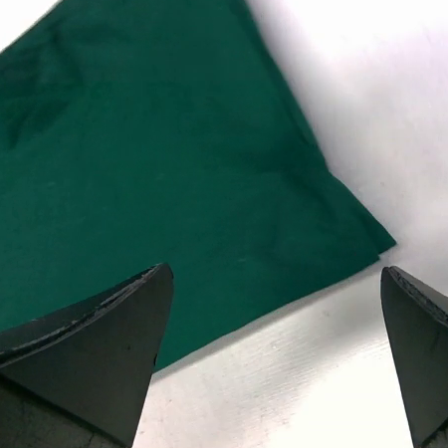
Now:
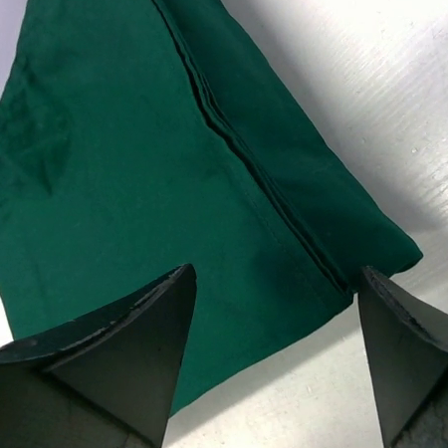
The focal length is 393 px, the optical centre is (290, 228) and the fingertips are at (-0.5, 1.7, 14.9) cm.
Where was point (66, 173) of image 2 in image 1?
[47, 132]
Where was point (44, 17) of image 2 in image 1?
out of view
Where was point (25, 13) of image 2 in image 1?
out of view
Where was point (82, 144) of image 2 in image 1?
[84, 112]
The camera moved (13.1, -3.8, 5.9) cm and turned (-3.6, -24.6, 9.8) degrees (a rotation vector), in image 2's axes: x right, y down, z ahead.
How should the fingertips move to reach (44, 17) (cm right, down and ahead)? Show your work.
In image 1: out of view, so can't triangulate
Depth ≈ 26.3 cm
Right of the camera ≈ -16.8 cm
Down from the camera ≈ -14.3 cm
Offset = (right, down, depth) - fingertips = (-16.8, -14.3, 26.3) - (-0.5, 1.7, 14.9) = (-16.3, -16.0, 11.4) cm
Is that point where the fingertips would close? no
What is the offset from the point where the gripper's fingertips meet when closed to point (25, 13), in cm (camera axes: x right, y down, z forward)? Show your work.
In image 1: out of view, so can't triangulate
Depth ≈ 26.7 cm
Right of the camera ≈ -18.3 cm
Down from the camera ≈ -14.8 cm
Offset = (right, down, depth) - fingertips = (-18.3, -14.8, 26.7) - (-0.5, 1.7, 14.9) = (-17.8, -16.5, 11.8) cm
Is that point where the fingertips would close? no
